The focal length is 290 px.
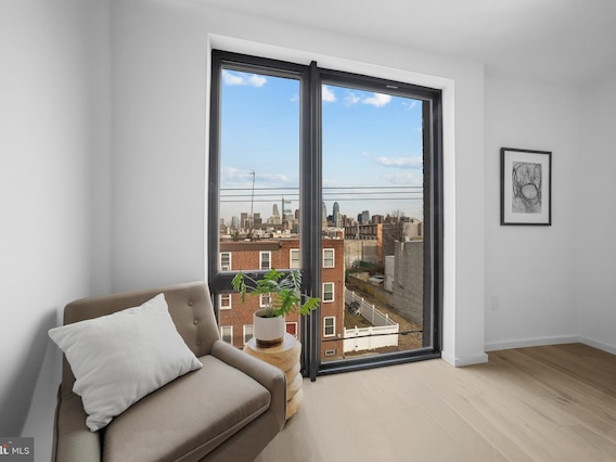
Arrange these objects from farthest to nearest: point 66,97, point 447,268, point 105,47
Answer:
point 447,268, point 105,47, point 66,97

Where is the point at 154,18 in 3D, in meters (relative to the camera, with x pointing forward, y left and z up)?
(1.78, 0.94, 1.30)

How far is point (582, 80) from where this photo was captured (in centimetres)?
283

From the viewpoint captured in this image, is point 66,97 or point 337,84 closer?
point 66,97

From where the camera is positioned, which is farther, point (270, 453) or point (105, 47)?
point (105, 47)

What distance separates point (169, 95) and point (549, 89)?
3453 mm

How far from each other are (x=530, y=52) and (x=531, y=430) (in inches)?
107

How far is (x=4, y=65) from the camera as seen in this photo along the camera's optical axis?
1032 mm

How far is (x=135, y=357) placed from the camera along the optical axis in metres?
1.14

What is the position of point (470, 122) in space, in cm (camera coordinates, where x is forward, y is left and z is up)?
(244, -136, 91)

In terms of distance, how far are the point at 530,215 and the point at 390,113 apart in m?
1.70

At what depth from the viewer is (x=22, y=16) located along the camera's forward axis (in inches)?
44.2

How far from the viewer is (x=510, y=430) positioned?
5.36ft

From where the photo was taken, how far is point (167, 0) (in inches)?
70.3

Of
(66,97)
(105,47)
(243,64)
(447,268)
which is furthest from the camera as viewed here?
(447,268)

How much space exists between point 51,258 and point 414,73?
2638 mm

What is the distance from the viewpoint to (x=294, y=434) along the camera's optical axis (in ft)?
5.20

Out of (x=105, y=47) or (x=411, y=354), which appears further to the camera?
(x=411, y=354)

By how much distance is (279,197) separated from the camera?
7.22 ft

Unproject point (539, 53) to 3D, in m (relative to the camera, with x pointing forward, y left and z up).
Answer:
(2.38, -1.88, 1.44)

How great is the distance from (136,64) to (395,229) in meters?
2.18

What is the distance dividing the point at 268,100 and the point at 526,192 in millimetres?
2540

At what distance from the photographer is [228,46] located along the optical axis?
6.47ft
